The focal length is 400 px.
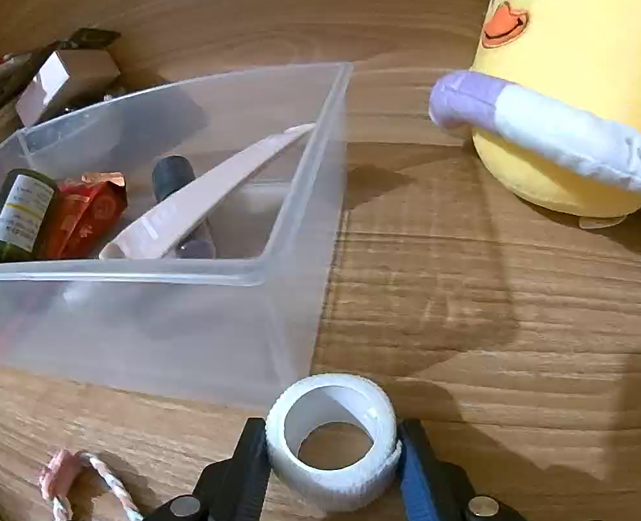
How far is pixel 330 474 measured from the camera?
94 millimetres

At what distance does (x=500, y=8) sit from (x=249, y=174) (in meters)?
0.155

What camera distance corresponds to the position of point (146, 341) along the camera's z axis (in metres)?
0.112

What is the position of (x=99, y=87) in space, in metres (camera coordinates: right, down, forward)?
(-0.197, -0.166, 0.300)

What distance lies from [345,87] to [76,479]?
195 mm

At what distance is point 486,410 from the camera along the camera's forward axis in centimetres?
12.5

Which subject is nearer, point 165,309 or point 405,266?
point 165,309

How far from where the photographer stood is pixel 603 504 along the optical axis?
0.090m

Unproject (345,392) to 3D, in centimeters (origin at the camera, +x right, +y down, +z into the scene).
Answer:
(0.7, 3.9, 11.3)

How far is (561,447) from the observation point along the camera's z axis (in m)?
0.109

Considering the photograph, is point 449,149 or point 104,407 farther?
point 449,149

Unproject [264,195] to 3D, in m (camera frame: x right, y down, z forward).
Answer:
(-0.034, -0.040, 0.240)

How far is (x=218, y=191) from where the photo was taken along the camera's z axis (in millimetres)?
183

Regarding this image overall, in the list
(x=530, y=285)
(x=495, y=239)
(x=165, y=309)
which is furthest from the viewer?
(x=495, y=239)

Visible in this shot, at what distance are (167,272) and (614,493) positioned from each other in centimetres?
15.4

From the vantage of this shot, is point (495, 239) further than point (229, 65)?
No

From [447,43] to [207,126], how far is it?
186 mm

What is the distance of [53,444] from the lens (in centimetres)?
13.0

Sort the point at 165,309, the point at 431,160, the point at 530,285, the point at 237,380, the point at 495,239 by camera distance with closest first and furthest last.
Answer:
the point at 165,309
the point at 237,380
the point at 530,285
the point at 495,239
the point at 431,160

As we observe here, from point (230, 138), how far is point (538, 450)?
225 millimetres

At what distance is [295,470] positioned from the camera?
0.096m

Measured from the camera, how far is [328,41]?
28.2cm

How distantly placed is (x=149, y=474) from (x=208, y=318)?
0.072 m
